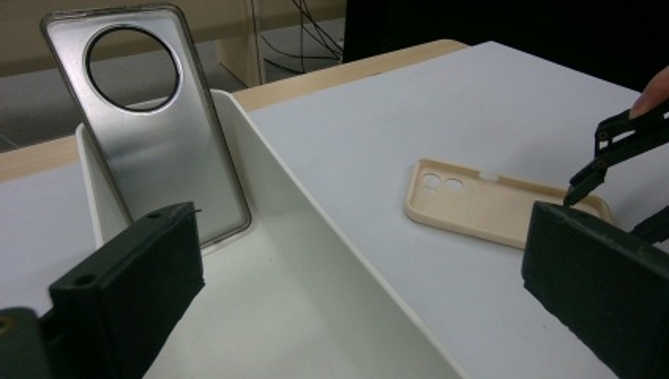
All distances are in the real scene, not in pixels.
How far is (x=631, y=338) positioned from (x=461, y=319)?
6.58 inches

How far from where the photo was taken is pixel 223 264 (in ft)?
0.799

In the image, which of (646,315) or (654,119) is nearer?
(646,315)

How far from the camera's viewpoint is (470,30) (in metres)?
1.256

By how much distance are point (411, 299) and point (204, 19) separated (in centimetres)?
161.2

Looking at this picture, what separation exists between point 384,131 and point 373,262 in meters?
0.184

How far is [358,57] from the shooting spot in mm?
1617

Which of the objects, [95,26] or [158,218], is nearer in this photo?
[158,218]

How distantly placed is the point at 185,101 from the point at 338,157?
0.523 feet

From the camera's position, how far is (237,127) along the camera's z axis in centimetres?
24.6

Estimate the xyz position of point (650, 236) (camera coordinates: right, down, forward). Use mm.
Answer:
(228, 33, 243)

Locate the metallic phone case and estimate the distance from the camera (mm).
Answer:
[149,119], 223 mm

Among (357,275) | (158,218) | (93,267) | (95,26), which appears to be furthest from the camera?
(95,26)

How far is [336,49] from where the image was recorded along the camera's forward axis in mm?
2150

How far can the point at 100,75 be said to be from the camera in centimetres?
202.6

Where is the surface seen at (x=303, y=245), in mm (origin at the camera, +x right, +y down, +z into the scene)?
(-16, 32, 195)

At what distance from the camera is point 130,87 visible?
6.264ft

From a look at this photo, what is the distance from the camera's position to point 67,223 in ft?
0.887
